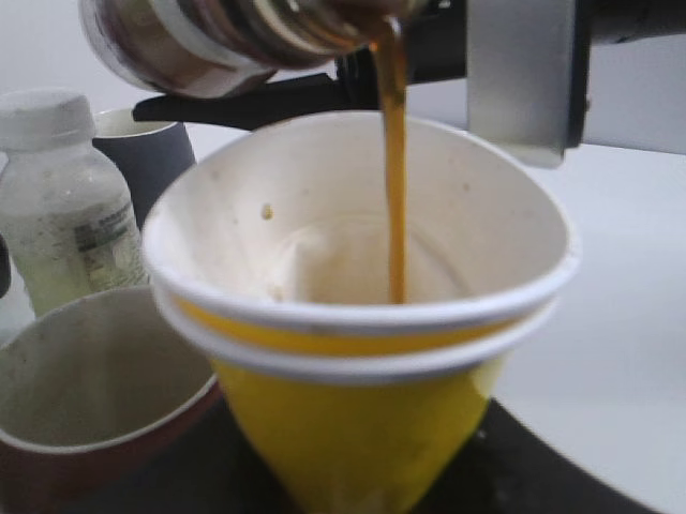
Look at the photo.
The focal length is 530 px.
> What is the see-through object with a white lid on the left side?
A plastic bottle
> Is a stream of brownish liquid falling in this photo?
Yes, a stream of brownish liquid is falling.
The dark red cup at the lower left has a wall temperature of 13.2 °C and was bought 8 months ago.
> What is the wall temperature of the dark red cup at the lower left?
Its wall temperature is 13.2 °C.
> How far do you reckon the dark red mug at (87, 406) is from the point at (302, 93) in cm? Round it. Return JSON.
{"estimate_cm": 14}
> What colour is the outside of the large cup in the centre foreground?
The outside of the cup is yellow.
